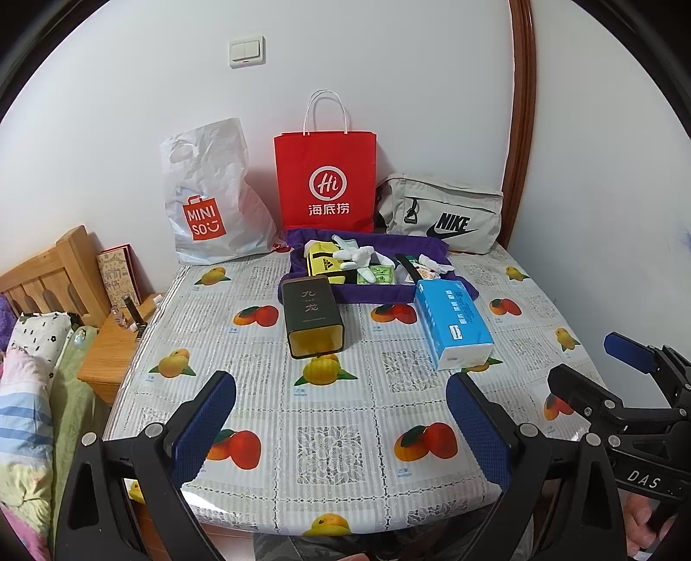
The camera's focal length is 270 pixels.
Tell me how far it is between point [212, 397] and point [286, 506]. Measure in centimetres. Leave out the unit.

23.8

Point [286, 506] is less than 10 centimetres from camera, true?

no

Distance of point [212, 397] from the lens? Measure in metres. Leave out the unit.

0.088

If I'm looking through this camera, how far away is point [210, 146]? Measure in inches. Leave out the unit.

15.7

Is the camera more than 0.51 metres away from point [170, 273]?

yes

